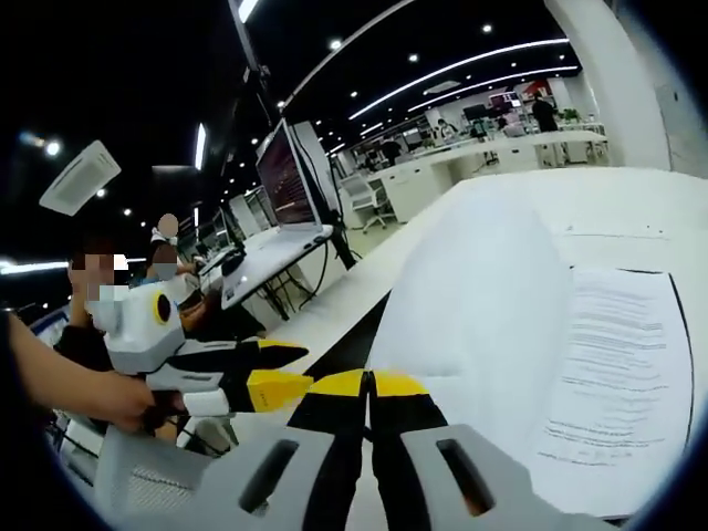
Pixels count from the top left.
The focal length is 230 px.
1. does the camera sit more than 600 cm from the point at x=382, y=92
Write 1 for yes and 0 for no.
0
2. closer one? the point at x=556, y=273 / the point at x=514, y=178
The point at x=556, y=273, by the look of it.
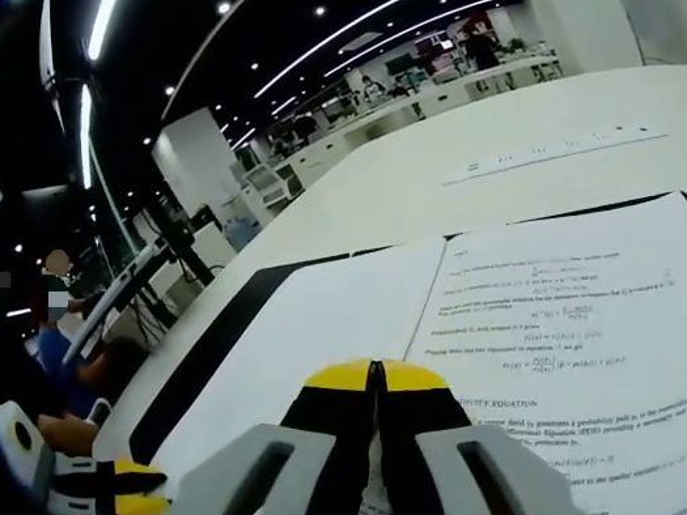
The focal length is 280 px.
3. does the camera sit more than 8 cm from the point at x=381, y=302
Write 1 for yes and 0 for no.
1
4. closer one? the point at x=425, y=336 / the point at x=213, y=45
The point at x=425, y=336, by the look of it.
